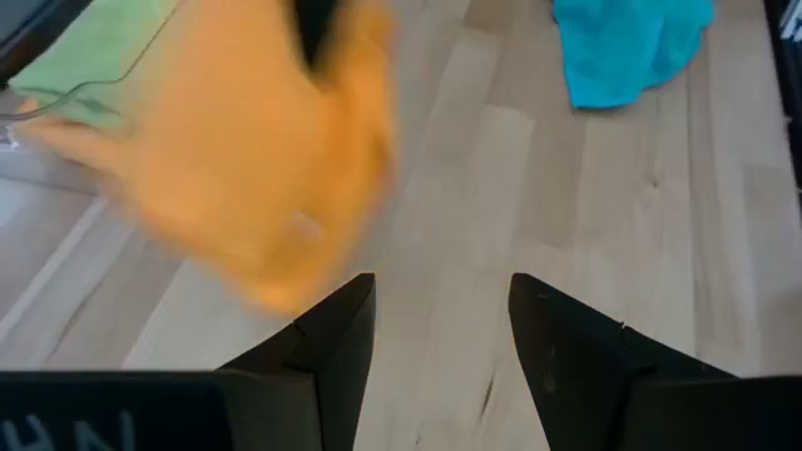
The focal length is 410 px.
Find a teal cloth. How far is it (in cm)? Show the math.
Position in the image: (630, 38)
Opposite edges: (563, 53), (694, 53)
Size in the image = 694 - 563 = 131 px
Physical size ≈ 13.1 cm
Distance = focal length × physical size / size in the image = 410 × 13.1 / 131 = 41.0 cm
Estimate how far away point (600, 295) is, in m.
0.303
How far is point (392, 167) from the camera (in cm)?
34.9
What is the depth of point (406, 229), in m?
0.323
